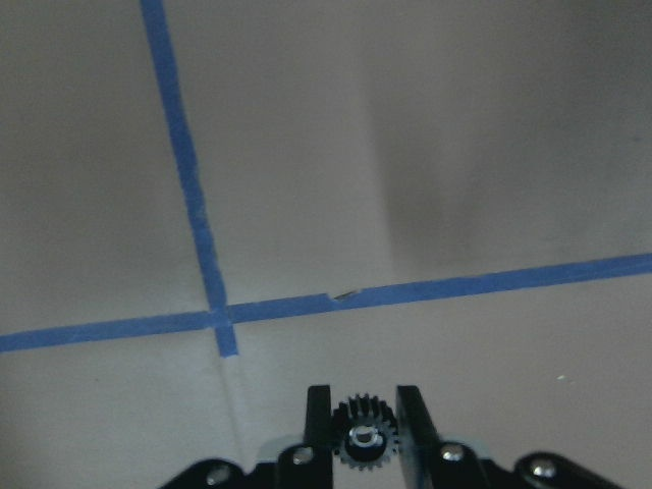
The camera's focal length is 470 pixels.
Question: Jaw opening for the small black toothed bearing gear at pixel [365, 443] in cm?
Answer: 1.7 centimetres

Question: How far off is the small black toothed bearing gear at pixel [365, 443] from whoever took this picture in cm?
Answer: 13.5 centimetres

